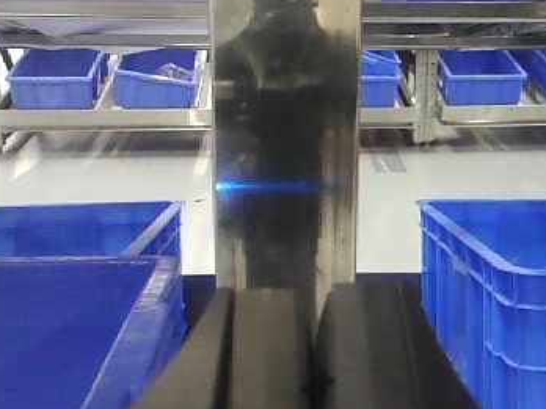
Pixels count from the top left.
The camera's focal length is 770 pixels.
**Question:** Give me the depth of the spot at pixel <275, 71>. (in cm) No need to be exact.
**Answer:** 26 cm

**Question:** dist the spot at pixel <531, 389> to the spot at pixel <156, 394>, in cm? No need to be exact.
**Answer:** 56 cm

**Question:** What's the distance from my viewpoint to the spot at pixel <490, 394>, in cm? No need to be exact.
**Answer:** 65 cm

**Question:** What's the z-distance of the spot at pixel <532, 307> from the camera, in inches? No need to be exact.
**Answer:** 23 in

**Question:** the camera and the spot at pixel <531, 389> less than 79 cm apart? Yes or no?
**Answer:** Yes

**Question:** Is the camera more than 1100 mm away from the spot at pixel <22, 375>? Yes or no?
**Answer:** No

